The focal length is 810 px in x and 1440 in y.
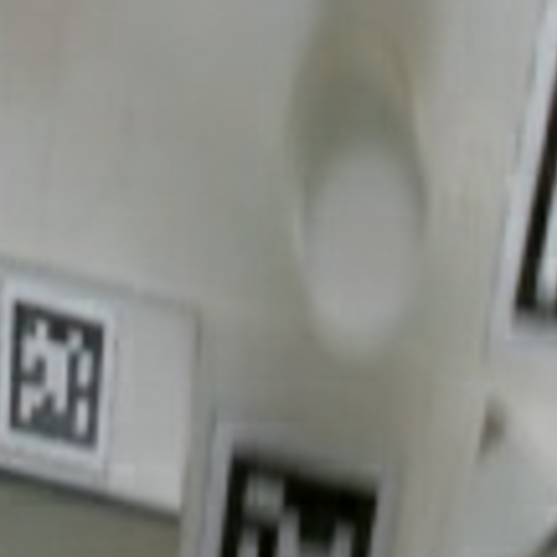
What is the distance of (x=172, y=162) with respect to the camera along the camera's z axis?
0.09 meters

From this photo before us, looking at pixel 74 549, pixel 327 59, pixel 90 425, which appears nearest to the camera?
pixel 327 59

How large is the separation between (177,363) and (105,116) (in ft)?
0.31

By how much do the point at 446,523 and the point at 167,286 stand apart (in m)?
0.04

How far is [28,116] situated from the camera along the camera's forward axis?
9.3 cm

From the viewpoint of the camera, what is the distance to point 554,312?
0.329ft

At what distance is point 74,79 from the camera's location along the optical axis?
92 millimetres

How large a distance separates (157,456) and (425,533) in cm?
9.1

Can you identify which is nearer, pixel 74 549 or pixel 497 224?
pixel 497 224

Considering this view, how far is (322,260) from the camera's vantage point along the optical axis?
0.263ft

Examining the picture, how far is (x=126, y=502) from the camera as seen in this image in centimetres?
19.4

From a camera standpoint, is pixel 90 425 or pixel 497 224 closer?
pixel 497 224

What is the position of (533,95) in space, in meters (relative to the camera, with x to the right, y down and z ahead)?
(0.029, -0.012, 0.093)

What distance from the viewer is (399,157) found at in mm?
79

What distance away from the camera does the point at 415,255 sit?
3.18 inches

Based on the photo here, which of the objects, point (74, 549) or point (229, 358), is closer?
point (229, 358)

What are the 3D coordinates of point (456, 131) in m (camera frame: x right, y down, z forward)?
(0.021, -0.010, 0.094)

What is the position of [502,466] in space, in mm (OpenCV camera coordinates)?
(54, 25, 199)

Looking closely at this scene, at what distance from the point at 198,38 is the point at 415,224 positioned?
0.03 meters

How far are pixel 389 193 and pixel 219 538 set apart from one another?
1.72 inches

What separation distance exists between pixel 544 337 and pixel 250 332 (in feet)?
0.12

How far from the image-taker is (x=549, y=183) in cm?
9.6

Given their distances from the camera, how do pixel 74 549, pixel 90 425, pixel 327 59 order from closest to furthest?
pixel 327 59
pixel 74 549
pixel 90 425
